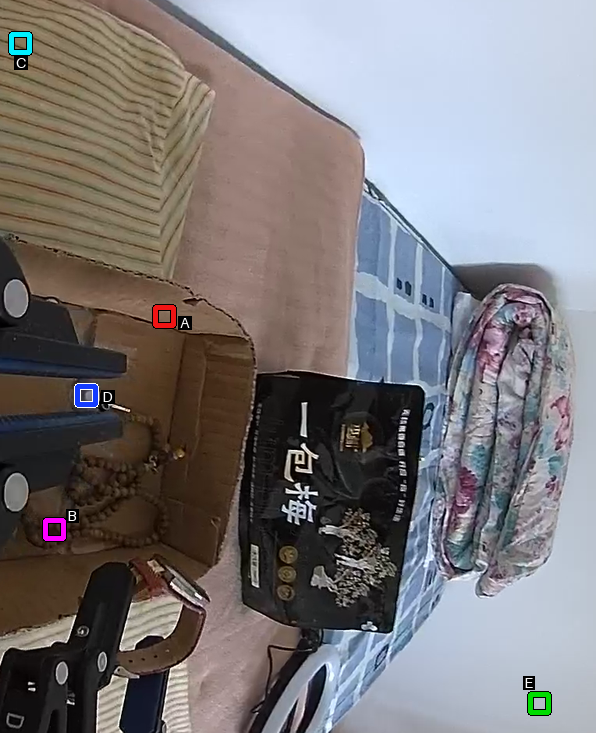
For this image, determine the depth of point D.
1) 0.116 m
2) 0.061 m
1)
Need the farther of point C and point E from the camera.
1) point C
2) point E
2)
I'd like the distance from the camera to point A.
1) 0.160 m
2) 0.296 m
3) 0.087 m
2)
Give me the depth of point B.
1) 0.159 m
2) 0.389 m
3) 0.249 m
3)
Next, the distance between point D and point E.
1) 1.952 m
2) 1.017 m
1)
